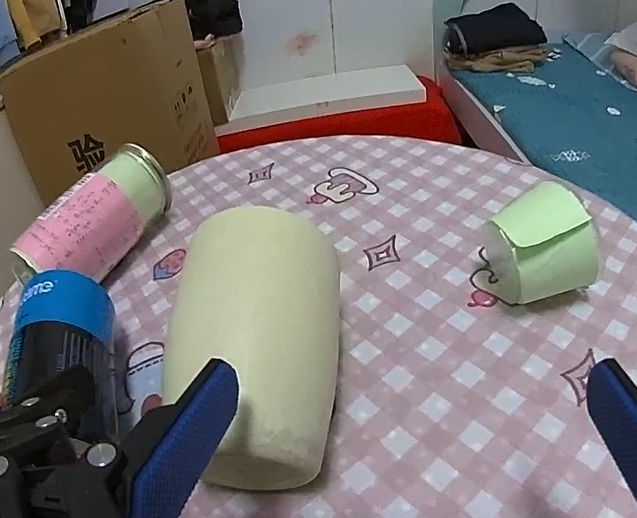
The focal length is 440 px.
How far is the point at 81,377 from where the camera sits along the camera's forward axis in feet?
0.505

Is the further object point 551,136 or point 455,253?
point 551,136

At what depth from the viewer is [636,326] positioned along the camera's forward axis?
18.8 cm

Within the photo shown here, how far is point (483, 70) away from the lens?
1236 millimetres

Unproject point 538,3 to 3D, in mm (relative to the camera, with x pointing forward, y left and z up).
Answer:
(1303, -800, 998)

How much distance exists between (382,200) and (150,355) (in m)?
0.195

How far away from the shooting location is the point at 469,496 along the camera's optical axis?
15.3 cm

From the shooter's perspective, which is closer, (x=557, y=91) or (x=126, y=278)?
(x=126, y=278)

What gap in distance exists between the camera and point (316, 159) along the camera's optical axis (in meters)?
0.383

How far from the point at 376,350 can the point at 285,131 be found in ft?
3.842

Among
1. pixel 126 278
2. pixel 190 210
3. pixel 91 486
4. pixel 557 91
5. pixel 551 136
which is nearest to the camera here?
pixel 91 486

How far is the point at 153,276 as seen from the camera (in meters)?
0.302

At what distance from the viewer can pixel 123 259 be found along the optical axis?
324 mm

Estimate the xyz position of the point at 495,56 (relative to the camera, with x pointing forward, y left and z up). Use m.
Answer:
(1.208, -0.546, 0.658)

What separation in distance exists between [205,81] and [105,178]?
105.8 centimetres

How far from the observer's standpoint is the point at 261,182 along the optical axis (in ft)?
1.206

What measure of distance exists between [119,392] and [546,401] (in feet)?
0.756

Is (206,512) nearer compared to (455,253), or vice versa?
(206,512)

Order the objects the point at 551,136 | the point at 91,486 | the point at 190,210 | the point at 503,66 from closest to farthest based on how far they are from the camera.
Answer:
the point at 91,486 < the point at 190,210 < the point at 551,136 < the point at 503,66

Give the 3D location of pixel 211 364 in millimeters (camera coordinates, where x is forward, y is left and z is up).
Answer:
(114, 30, -28)

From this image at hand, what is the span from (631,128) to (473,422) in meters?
1.097

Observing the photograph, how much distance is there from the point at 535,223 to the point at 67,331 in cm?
23.8

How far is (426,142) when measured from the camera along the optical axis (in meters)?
0.373
